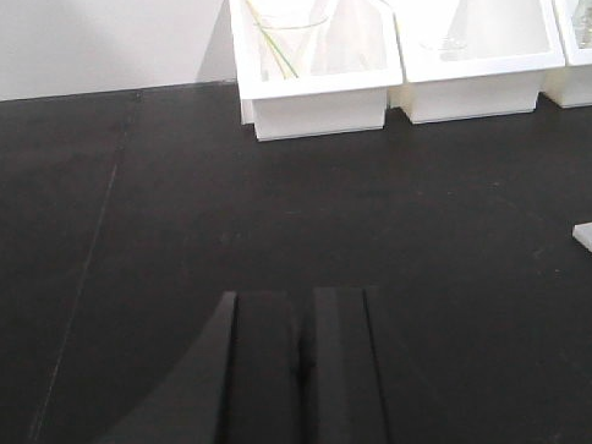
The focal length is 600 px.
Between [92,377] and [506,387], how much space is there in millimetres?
226

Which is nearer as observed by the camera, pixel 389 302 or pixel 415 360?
pixel 415 360

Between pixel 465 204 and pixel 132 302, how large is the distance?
26.2cm

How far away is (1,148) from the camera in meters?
0.630

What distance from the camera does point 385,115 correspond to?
63.9cm

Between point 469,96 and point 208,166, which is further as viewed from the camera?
point 469,96

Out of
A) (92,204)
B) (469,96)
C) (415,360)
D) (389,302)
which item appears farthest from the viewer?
(469,96)

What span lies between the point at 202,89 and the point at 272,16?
127mm

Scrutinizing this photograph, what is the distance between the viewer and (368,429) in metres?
0.079

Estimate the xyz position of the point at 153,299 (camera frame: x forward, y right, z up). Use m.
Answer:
(0.402, -0.094, -0.051)

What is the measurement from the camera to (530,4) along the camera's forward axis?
0.605 meters

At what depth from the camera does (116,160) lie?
1.929 ft

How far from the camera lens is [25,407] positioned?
0.332 m

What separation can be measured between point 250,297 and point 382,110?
1.681 feet

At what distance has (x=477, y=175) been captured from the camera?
515mm

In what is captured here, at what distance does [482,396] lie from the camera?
318 mm

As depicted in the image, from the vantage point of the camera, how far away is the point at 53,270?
43.6 cm

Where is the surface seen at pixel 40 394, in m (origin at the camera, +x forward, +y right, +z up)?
(0.339, -0.140, -0.094)

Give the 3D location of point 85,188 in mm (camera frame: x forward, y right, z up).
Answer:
(540, -189, 30)

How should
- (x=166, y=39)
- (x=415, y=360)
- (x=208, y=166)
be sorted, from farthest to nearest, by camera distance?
(x=166, y=39) → (x=208, y=166) → (x=415, y=360)

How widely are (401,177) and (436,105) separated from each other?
126 millimetres

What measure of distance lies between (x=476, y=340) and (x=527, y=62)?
1.103 feet

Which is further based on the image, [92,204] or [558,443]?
[92,204]
